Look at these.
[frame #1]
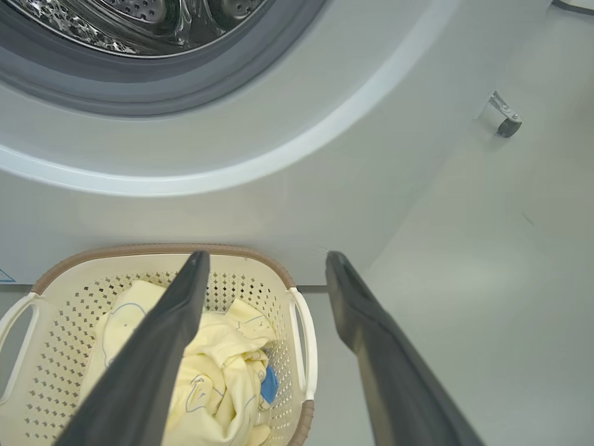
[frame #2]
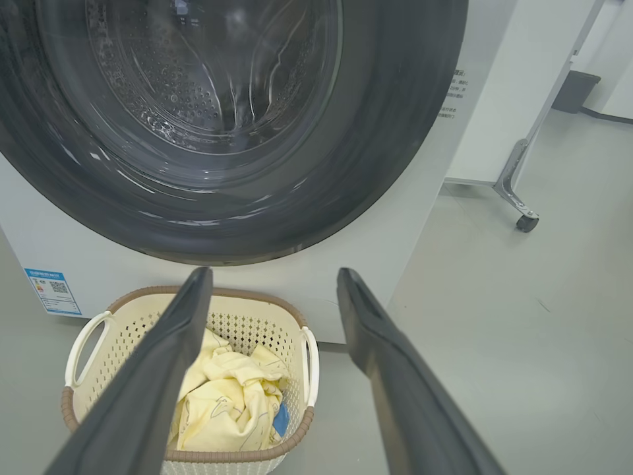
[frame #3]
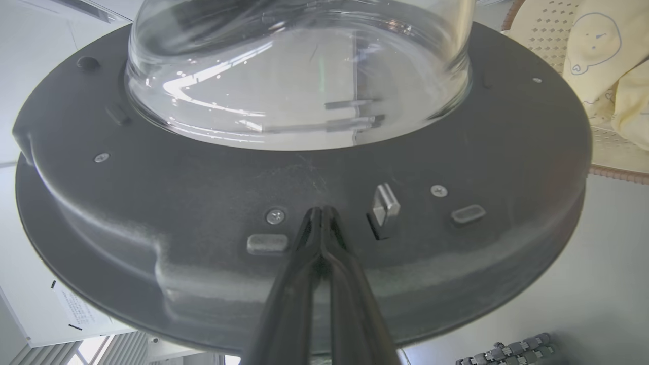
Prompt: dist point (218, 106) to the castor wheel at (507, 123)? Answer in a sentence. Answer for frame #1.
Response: The 3D distance between point (218, 106) and the castor wheel at (507, 123) comes to 96.2 cm.

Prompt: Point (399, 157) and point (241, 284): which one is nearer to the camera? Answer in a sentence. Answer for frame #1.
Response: Between point (399, 157) and point (241, 284), the lens is nearest to point (399, 157).

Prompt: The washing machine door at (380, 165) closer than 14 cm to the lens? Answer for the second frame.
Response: No

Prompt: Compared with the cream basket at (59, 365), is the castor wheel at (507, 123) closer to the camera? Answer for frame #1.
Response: No

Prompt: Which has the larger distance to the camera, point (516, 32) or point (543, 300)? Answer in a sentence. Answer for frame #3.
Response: Between point (543, 300) and point (516, 32), the one that lies farther from the camera is point (543, 300).

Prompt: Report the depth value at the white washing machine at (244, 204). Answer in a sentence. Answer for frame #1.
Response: The depth of the white washing machine at (244, 204) is 31.2 cm.

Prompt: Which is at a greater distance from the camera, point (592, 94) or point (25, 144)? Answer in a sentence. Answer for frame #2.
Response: For point (592, 94) versus point (25, 144), the deeper object is point (592, 94).

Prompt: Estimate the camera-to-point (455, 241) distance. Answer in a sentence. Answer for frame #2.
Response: Point (455, 241) is at a depth of 96.5 cm.

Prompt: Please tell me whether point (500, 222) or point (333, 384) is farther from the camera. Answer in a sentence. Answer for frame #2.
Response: Of point (500, 222) and point (333, 384), the one farther from the camera is point (500, 222).

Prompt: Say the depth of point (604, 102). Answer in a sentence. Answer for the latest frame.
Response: Relative to the camera, point (604, 102) sits at a depth of 29.6 cm.

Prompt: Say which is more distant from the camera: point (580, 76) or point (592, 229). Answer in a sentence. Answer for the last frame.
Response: Of the pair point (580, 76) and point (592, 229), the one farther out is point (592, 229).

